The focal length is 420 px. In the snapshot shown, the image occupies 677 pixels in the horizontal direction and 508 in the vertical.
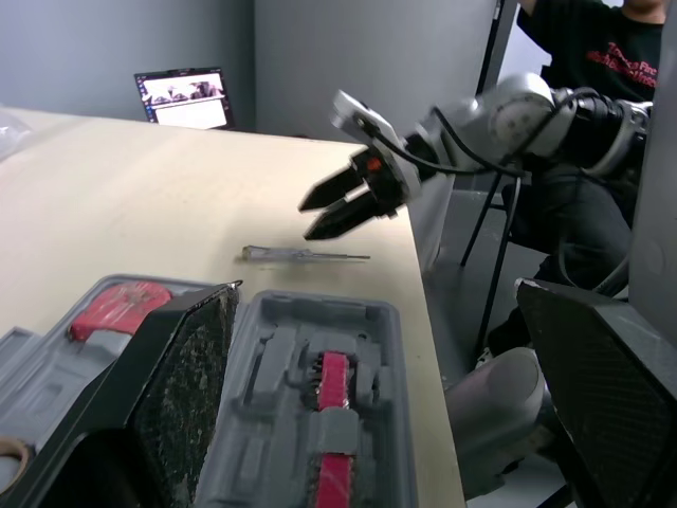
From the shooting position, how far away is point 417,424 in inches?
9.96

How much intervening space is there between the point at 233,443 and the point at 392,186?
23.6 cm

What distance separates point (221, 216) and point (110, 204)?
128mm

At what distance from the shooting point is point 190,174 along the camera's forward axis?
558 millimetres

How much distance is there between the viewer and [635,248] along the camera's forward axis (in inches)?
10.01

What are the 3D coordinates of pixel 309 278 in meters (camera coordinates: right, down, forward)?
(-0.031, 0.021, 0.377)

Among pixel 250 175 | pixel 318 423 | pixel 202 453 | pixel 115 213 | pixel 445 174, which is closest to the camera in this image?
pixel 202 453

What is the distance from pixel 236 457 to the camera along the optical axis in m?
0.213

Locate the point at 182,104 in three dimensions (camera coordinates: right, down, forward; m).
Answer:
(-0.401, -0.377, 1.027)

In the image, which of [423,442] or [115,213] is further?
[115,213]

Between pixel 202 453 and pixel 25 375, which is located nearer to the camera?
pixel 202 453

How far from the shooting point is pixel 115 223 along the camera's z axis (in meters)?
0.429

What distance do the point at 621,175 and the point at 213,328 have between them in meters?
0.379

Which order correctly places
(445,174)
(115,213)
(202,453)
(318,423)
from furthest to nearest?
1. (115,213)
2. (445,174)
3. (318,423)
4. (202,453)

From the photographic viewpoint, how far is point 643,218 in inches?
9.75

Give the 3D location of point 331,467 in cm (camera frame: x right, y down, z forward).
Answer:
(-0.6, 10.9, 21.3)

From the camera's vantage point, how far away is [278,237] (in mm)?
434

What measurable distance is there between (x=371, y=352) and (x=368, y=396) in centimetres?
4.0

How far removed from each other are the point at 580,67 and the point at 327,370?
1.077 m

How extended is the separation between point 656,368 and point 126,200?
0.517 meters

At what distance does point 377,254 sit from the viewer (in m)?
0.423

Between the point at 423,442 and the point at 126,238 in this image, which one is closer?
the point at 423,442

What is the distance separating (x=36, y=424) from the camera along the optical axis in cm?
21.7
